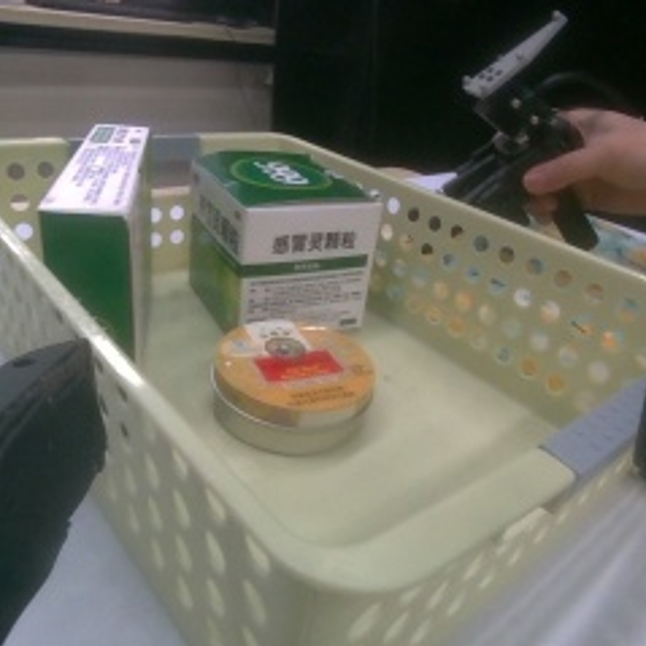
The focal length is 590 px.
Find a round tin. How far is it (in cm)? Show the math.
Pixel: (290, 387)
Opposite edges: (212, 375), (372, 401)
Apparent span = sqrt((372 - 212)^2 + (401 - 375)^2) = 162 px
Physical span: about 6.7 cm
Distance from the camera = focal length * physical span / apparent span = 590 * 6.7 / 162 = 24.4 cm
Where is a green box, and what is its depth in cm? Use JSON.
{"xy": [279, 236], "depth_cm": 28.2}
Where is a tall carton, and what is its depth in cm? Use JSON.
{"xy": [104, 228], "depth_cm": 19.3}
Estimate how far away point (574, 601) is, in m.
0.20
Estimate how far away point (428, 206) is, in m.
0.31
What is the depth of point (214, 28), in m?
1.53
